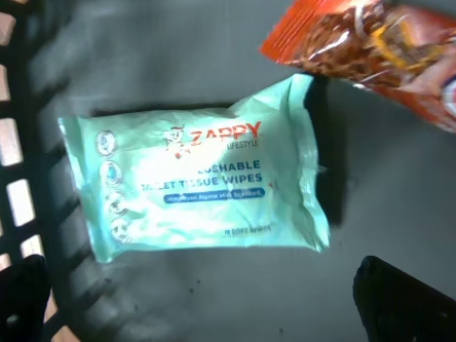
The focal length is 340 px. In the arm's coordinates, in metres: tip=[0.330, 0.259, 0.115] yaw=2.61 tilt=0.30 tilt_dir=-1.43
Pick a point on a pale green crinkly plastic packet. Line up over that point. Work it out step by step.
Pale green crinkly plastic packet: pixel (194, 178)
Where the gripper would land: (221, 201)
Error right in the picture ≈ -0.013 m
Error up in the picture ≈ 0.010 m
Picture right, in the arm's axes = (cos(yaw), sin(yaw)) = (cos(2.61), sin(2.61)) = (-0.862, 0.507)
Picture up, in the arm's axes = (-sin(yaw), cos(yaw)) = (-0.507, -0.862)
Move = error right × picture right + error up × picture up = -0.013 × (-0.862, 0.507) + 0.010 × (-0.507, -0.862) = (0.006, -0.015) m
Goal = tip + move = (0.330, 0.259) + (0.006, -0.015) = (0.336, 0.244) m
Length of the move = √(0.006² + (-0.015)²) = 0.016 m
Lined up before moving (within 0.02 m)? 0.016 < 0.02, so yes
